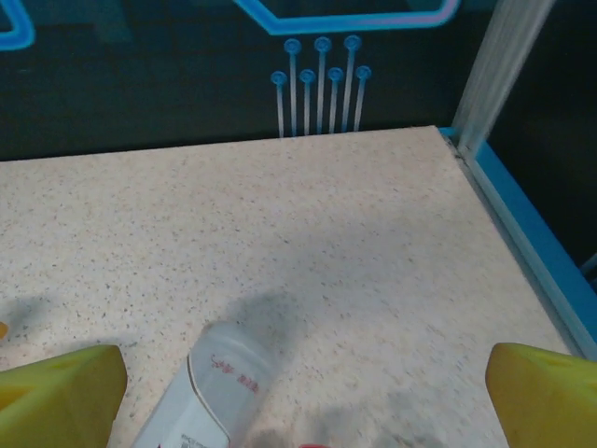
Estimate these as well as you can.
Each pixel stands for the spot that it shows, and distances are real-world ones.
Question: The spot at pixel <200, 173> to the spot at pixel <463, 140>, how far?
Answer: Just about 379 mm.

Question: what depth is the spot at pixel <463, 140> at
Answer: Roughly 535 mm from the viewpoint.

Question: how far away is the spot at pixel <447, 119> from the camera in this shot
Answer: The camera is 538 mm from the spot at pixel <447, 119>.

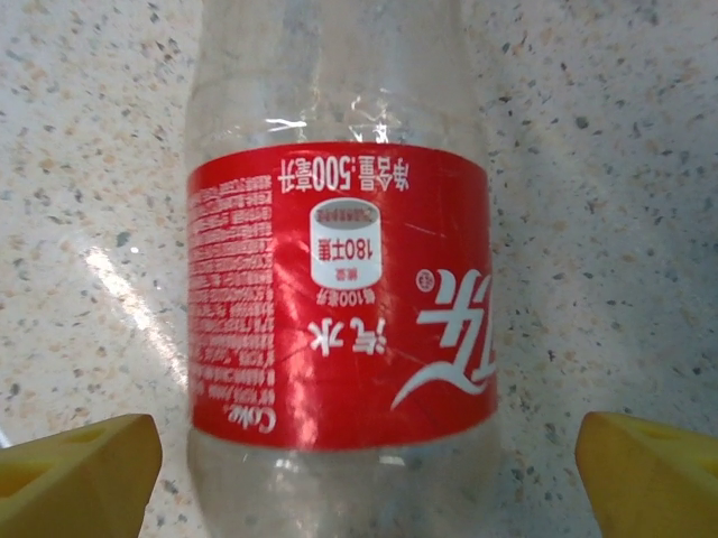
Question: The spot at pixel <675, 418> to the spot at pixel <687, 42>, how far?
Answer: Just about 107 mm.

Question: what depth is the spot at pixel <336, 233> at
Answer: Roughly 66 mm from the viewpoint.

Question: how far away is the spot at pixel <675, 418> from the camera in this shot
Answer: The camera is 121 mm from the spot at pixel <675, 418>.

